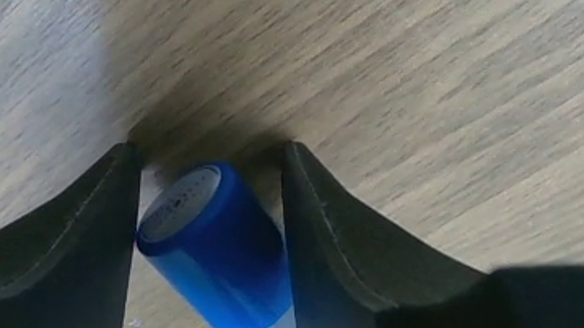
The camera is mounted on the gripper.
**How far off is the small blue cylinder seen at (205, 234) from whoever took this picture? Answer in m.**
Its depth is about 0.130 m.

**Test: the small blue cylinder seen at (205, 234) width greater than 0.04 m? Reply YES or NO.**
NO

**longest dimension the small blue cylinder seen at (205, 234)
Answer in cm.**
Estimated 3.7 cm.

